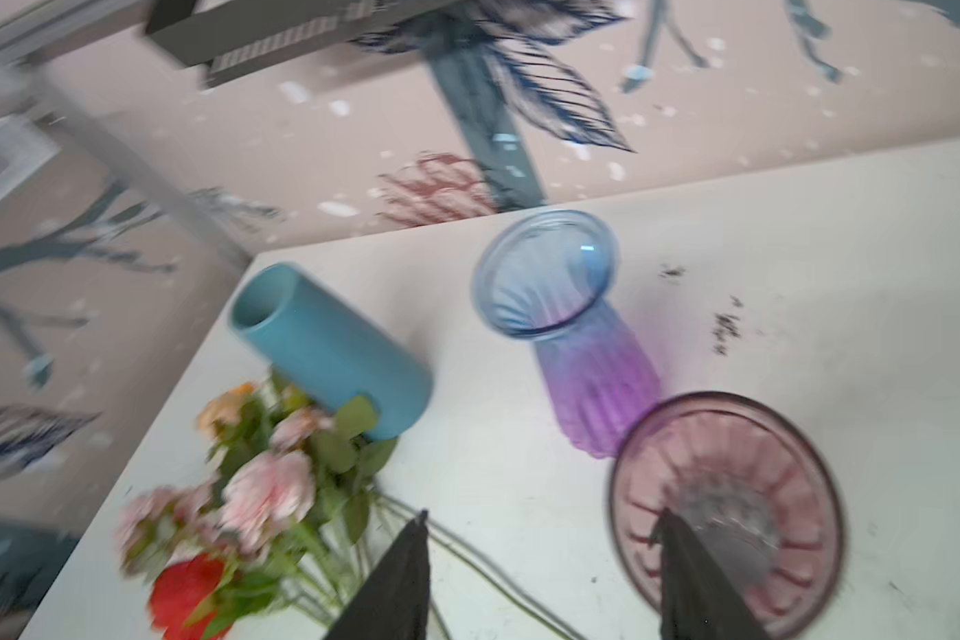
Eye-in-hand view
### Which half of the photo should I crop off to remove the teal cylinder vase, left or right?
left

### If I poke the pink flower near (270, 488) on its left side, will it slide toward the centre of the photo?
yes

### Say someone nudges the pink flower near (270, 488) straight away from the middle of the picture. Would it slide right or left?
left

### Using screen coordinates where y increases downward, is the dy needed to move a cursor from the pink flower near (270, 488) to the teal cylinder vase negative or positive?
negative

